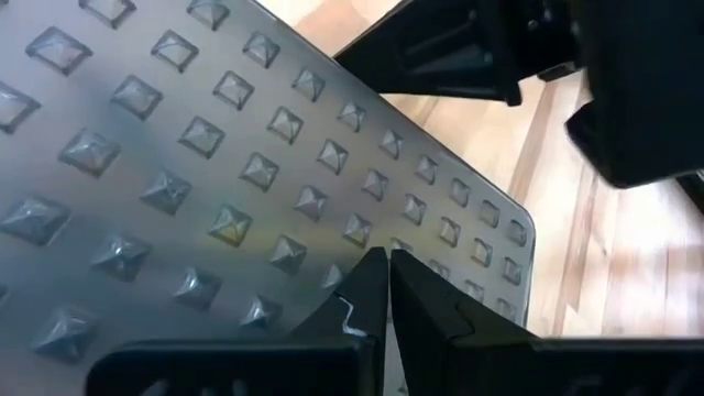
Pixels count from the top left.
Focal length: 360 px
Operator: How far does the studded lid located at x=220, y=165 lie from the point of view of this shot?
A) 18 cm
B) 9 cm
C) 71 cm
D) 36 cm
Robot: B)
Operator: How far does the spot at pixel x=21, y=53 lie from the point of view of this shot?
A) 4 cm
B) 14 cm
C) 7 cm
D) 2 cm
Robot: C)
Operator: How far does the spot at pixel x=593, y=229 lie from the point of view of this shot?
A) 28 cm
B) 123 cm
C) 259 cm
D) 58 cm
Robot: A)
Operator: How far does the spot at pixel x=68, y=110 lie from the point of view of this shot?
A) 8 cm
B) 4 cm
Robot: A)
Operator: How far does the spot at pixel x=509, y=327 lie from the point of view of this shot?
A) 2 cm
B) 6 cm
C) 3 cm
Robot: B)
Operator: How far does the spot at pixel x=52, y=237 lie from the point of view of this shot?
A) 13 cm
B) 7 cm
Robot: B)
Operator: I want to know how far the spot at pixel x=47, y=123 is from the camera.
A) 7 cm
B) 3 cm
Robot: A)
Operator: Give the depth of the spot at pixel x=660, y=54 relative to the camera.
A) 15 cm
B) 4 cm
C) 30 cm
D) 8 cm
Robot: D)
